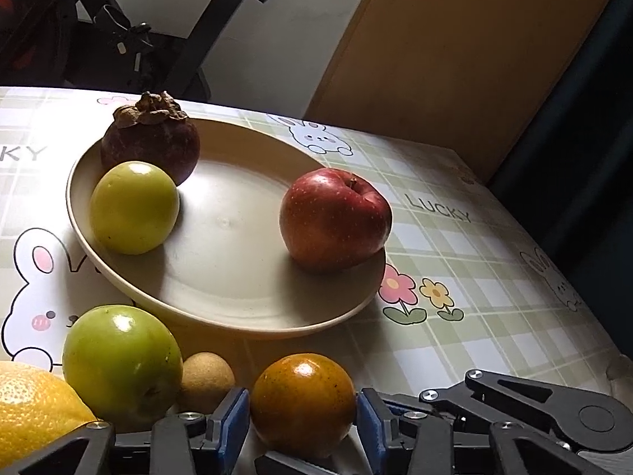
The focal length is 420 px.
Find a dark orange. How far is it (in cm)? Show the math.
Location: (304, 405)
Endpoints: (288, 455), (317, 354)
Apparent size = sqrt((317 - 288)**2 + (455 - 354)**2) = 105 px
True size ~ 4.0 cm
Depth = focal length * true size / apparent size = 420 * 4.0 / 105 = 16.0 cm
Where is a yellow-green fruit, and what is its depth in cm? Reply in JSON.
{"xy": [134, 206], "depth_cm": 18.4}
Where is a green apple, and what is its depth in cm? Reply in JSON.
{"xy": [119, 363], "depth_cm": 12.9}
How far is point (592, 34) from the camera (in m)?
0.42
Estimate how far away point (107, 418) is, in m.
0.13
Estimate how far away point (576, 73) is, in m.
0.46
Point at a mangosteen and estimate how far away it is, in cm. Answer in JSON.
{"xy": [150, 139], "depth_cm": 20.8}
